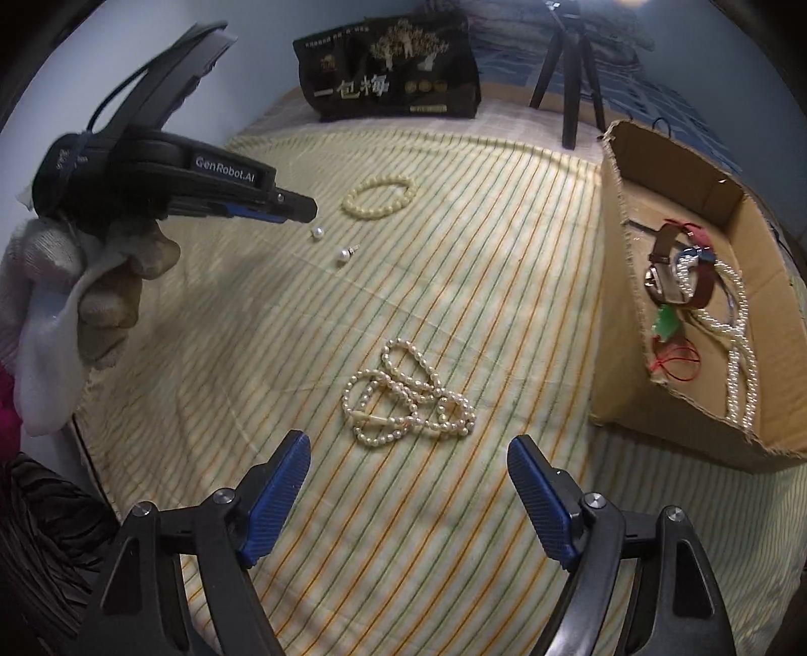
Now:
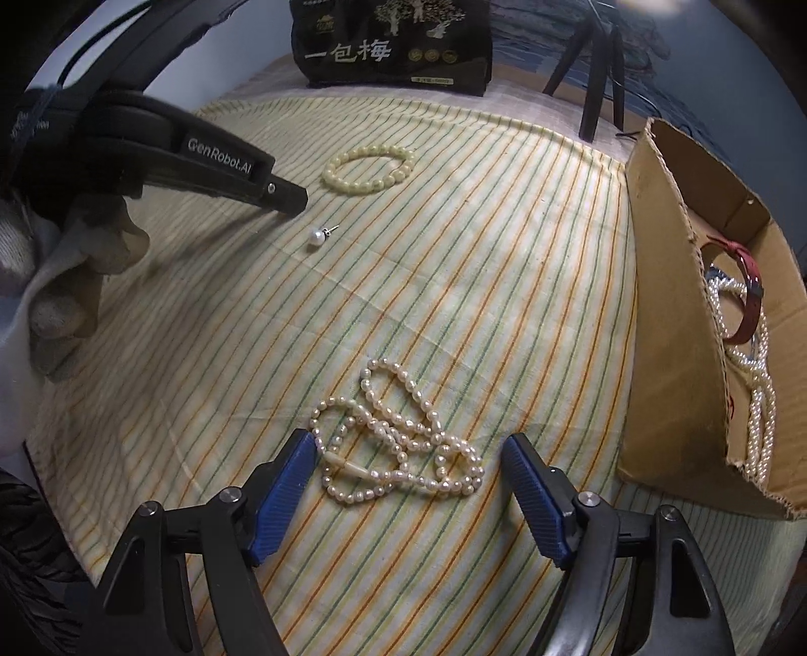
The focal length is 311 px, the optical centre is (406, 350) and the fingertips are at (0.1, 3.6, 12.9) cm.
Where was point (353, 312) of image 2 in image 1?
[374, 308]
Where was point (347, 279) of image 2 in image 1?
[369, 284]
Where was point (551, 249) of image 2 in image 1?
[527, 248]
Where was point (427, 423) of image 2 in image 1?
[431, 382]
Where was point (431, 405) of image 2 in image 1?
[434, 369]
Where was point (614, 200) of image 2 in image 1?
[587, 200]
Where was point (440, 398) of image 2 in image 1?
[440, 364]
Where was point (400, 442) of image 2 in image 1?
[411, 396]
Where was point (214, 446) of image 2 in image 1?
[269, 414]
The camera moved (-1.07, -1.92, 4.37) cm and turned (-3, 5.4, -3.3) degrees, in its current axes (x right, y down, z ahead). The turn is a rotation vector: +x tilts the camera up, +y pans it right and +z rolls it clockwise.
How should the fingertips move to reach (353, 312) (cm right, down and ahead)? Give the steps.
In image 1: (374, 308)
Lens distortion: small
Without the rotation = (374, 308) rotated by (3, -5.4, 3.3) degrees = (347, 288)
Parallax in y = 288 - 312 = -24 px
Pixels from centre = 288 - 350 = -62 px
Depth = (focal length * move down - pixels from centre * move ahead) / parallax = (311 * (-1.92) - (-62) * 4.37) / (-24) = (-597.12 - (-270.94)) / (-24) = -326.18 / (-24) = 13.6 cm
Right of the camera = (x - centre x) * depth / focal length = (353 - 406) * 13.6 / 311 = -2.3 cm
Down from the camera = (y - centre y) * depth / focal length = (312 - 350) * 13.6 / 311 = -1.7 cm
From the fingertips = (right, down, depth) - fingertips = (-2.3, -1.7, 13.6) - (0.1, 3.6, 12.9) = (-2.4, -5.3, 0.7) cm
Between the fingers? no
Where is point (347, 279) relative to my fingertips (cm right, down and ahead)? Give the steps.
In image 1: (369, 284)
Lens distortion: small
Without the rotation = (369, 284) rotated by (3, -5.4, 3.3) degrees = (343, 263)
Parallax in y = 263 - 279 = -16 px
Pixels from centre = 263 - 350 = -87 px
Depth = (focal length * move down - pixels from centre * move ahead) / parallax = (311 * (-1.92) - (-87) * 4.37) / (-16) = (-597.12 - (-380.19)) / (-16) = -216.93 / (-16) = 13.6 cm
Right of the camera ~ -2.7 cm
Down from the camera ~ -3.2 cm
From the fingertips = (right, down, depth) - fingertips = (-2.7, -3.2, 13.6) - (0.1, 3.6, 12.9) = (-2.8, -6.8, 0.7) cm
Between the fingers? no
